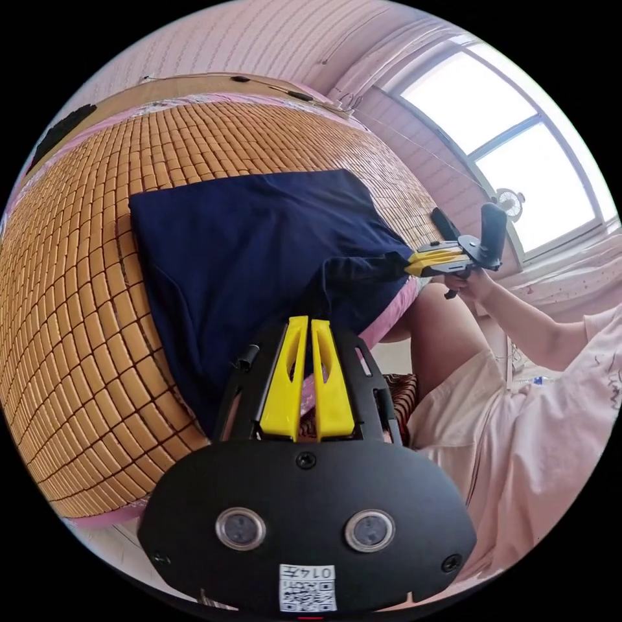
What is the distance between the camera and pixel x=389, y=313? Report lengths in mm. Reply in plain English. The range from the camera to pixel x=389, y=313 is 377 millimeters.
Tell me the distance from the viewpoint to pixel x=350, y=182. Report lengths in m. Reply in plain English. The distance between the lens and pixel x=350, y=182 is 0.373 meters.
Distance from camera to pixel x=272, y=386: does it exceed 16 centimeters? No.
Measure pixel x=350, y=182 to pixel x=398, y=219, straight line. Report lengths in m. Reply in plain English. The real-world distance between pixel x=350, y=182 and pixel x=398, y=219 is approximately 0.237 meters.
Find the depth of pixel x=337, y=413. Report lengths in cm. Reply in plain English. The estimated depth of pixel x=337, y=413 from the camera is 6.6 centimeters.
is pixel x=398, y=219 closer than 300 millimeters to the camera No.
